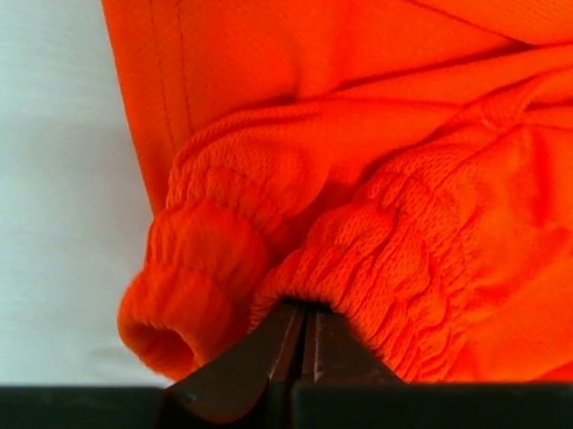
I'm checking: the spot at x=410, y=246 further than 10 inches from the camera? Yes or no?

No.

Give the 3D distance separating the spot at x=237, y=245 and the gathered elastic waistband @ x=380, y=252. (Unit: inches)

1.4 inches.

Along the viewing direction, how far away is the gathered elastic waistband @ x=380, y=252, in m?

0.133 meters.

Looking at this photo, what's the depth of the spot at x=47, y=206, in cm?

17.3 centimeters.

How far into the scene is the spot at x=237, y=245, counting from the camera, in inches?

5.3 inches.

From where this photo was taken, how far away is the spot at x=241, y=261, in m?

0.136 meters.

